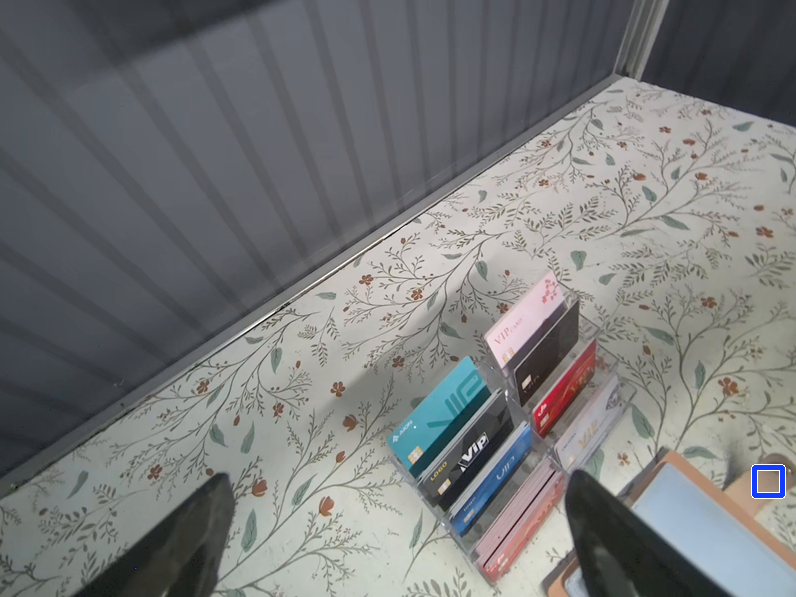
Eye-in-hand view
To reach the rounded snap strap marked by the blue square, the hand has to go right.
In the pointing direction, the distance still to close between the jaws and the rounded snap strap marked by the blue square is 110 mm.
